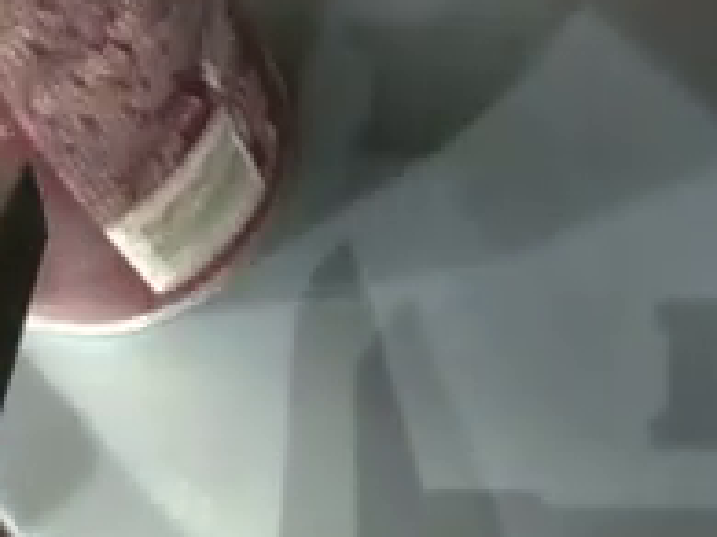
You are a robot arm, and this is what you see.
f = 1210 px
Please report the distance between the lens and the point at 472,391. Tell me briefly.
=> 21 centimetres or so.
depth of the point at 685,229
Tell me briefly.
=> 22 centimetres from the camera.
From the camera's point of view, is the point at 56,71 or the point at 704,16 farther away? Tell me briefly.
=> The point at 704,16 is deeper.
